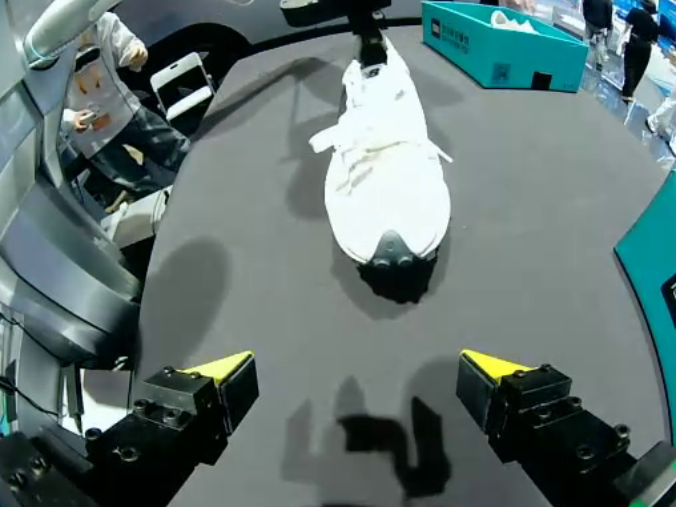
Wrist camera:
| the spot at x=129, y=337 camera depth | 0.59 m |
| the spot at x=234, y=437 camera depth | 0.21 m |
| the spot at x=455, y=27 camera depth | 0.43 m |
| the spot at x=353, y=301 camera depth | 0.26 m |
